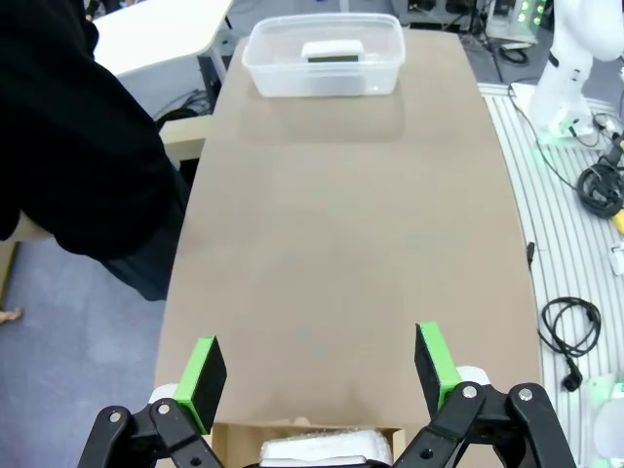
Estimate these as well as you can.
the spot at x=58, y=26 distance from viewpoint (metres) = 0.332
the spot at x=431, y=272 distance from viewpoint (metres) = 0.531
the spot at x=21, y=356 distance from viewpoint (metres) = 1.503
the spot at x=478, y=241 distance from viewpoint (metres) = 0.545
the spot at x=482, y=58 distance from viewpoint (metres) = 2.034
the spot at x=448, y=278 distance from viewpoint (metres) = 0.524
